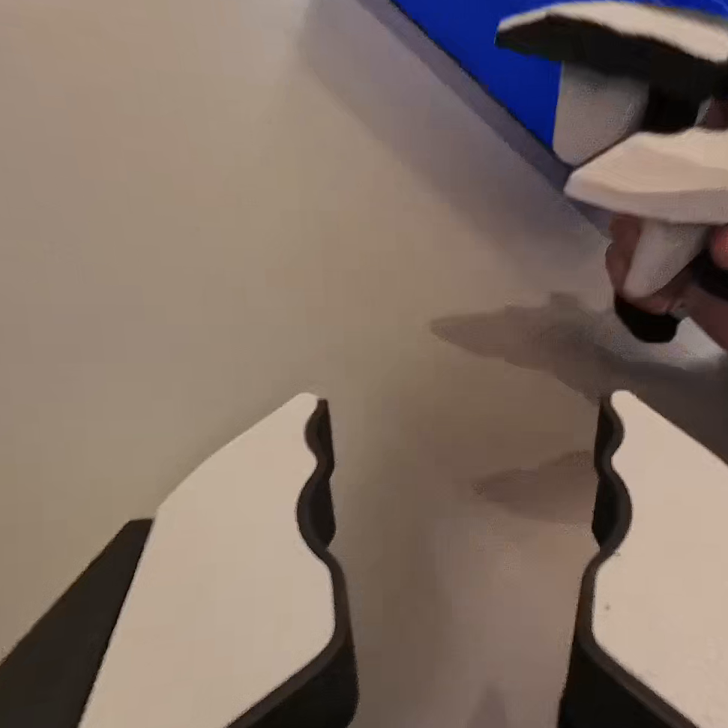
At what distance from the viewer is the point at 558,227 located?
1.166ft

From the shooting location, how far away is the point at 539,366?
28.1 cm

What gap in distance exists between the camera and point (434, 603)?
0.648 ft

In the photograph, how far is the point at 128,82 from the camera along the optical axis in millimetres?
313

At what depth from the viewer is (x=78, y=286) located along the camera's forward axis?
240 millimetres

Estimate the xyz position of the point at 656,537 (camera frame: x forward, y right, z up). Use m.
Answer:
(0.077, 0.042, -0.025)

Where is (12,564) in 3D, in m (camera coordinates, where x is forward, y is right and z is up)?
(0.178, -0.092, -0.057)

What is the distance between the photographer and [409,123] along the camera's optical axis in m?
0.368

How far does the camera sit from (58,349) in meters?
0.223

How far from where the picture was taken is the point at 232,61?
34.9cm

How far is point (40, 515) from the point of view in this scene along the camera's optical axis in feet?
0.617
